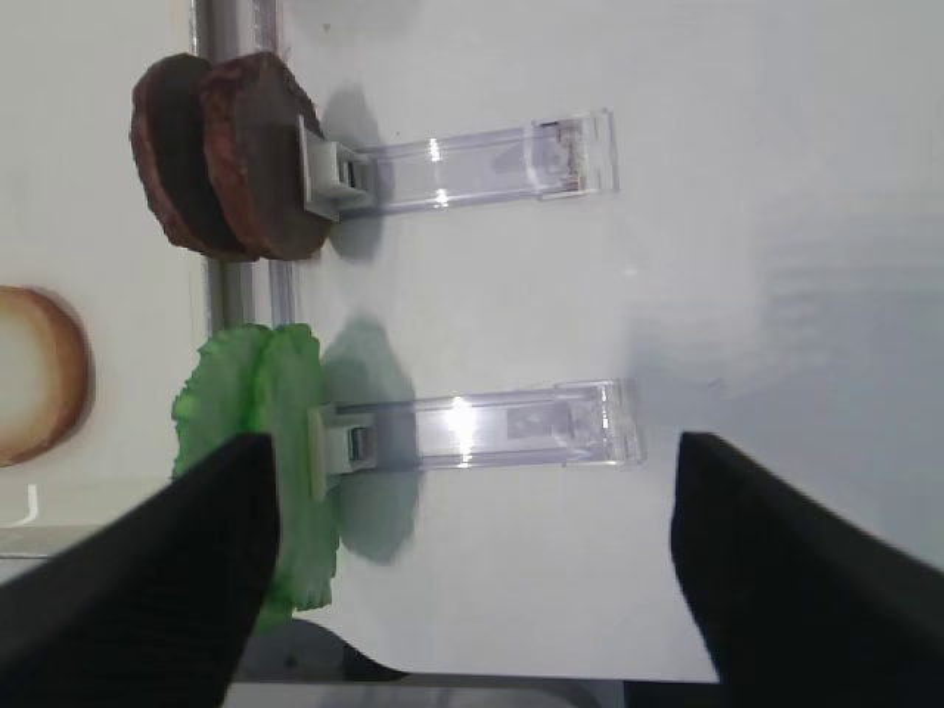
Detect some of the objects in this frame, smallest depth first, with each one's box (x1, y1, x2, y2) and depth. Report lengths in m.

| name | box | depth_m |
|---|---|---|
| brown toy patty | [201, 52, 332, 260] | 0.286 |
| brown toy patty | [130, 55, 255, 261] | 0.290 |

